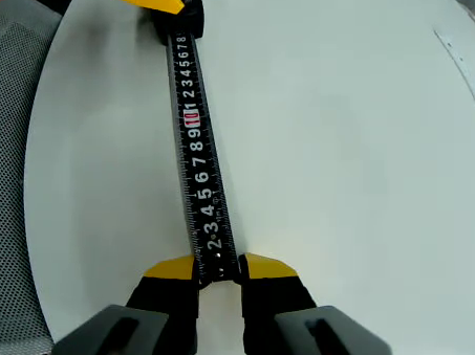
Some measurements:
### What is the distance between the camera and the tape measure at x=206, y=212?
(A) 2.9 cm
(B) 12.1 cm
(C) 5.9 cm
(B)

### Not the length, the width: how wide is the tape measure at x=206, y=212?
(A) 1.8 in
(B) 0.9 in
(B)

